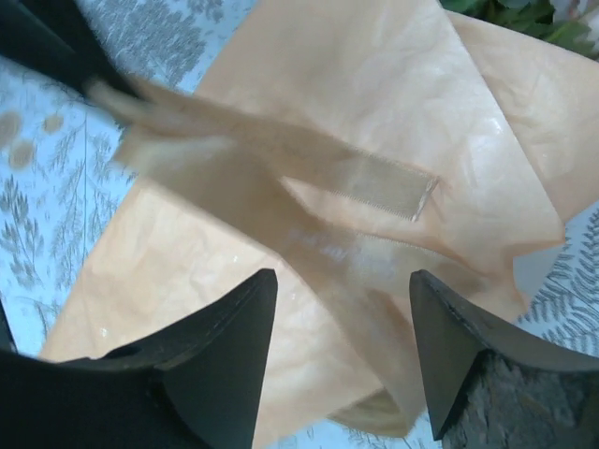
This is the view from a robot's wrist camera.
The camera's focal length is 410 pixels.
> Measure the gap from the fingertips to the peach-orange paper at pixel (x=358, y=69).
~10.9 centimeters.
